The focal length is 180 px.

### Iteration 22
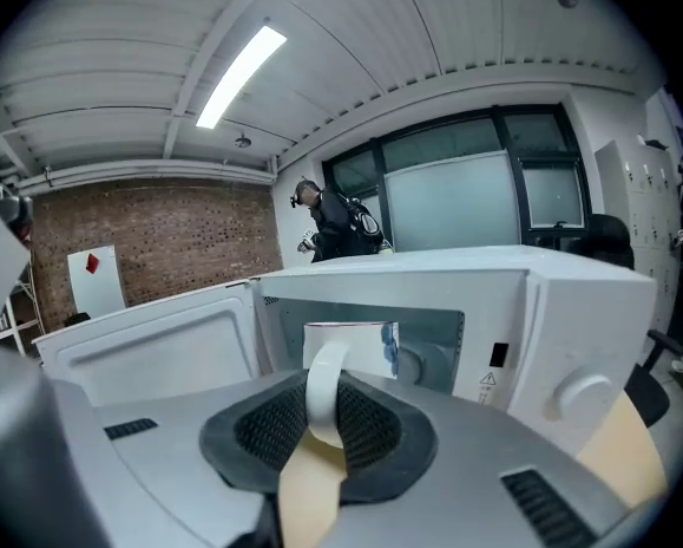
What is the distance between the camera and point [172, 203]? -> Approx. 1.82 m.
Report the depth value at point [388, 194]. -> Approx. 2.48 m.
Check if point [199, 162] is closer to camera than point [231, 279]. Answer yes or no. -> Yes.

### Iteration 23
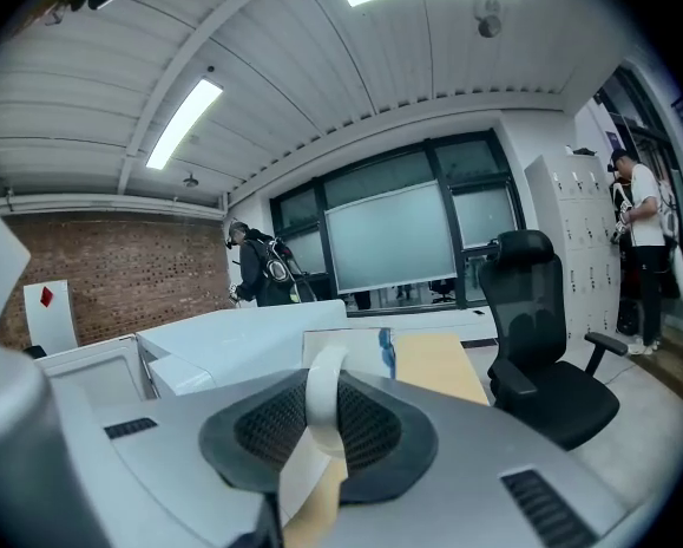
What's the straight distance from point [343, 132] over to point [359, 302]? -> Approx. 2.41 m.
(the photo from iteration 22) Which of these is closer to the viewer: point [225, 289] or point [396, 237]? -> Point [225, 289].
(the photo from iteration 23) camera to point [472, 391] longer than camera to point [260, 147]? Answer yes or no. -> No.
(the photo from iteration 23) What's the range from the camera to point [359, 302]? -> Approx. 2.74 m.
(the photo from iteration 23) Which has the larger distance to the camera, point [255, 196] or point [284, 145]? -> Point [255, 196].
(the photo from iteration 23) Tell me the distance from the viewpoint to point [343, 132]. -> Approx. 2.04 m.
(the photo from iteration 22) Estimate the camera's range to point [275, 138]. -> Approx. 2.28 m.
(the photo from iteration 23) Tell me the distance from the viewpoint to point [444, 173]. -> Approx. 2.08 m.
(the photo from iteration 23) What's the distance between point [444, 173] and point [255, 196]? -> Approx. 2.92 m.
